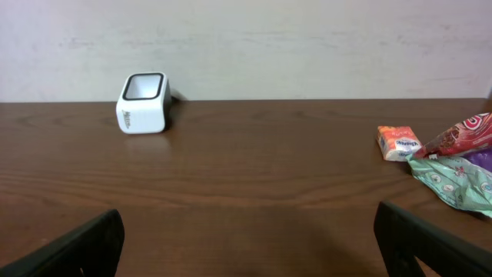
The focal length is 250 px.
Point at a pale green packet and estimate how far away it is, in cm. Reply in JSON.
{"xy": [458, 180], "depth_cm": 31.1}
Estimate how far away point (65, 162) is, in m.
0.416
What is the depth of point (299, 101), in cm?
60.6
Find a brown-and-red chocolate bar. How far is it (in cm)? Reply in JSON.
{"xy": [467, 137], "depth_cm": 31.5}
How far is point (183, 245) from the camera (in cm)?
27.8
